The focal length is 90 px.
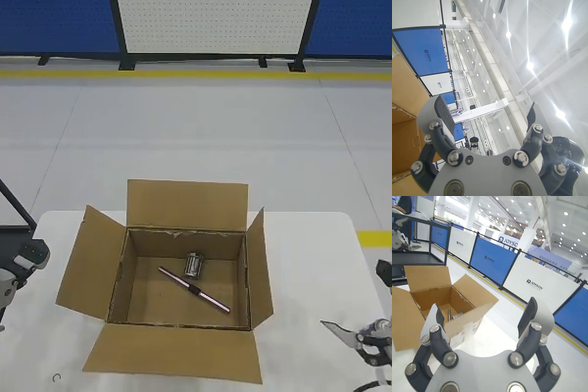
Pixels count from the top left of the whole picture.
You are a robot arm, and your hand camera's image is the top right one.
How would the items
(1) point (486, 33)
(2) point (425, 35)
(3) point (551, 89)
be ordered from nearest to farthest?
(2) point (425, 35), (3) point (551, 89), (1) point (486, 33)

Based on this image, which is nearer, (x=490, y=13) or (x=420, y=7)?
(x=420, y=7)

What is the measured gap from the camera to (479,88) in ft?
24.266

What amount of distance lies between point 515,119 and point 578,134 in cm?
273.0

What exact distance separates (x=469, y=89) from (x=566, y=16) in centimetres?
636.5

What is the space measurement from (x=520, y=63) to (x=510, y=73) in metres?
0.852

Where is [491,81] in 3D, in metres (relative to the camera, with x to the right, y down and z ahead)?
(0.140, -1.101, 6.096)

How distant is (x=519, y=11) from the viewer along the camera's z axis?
3803 millimetres

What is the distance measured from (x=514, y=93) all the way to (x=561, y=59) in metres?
2.828

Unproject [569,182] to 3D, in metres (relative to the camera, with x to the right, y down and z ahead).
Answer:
(0.357, 0.378, 0.347)

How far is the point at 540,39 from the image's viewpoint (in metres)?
3.537

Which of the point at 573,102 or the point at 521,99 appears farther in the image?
the point at 521,99

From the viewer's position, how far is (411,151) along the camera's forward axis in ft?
1.186

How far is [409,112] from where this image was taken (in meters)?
0.366

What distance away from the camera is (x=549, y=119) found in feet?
13.557

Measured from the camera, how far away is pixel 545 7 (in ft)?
9.546

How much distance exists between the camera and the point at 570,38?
8.949 feet
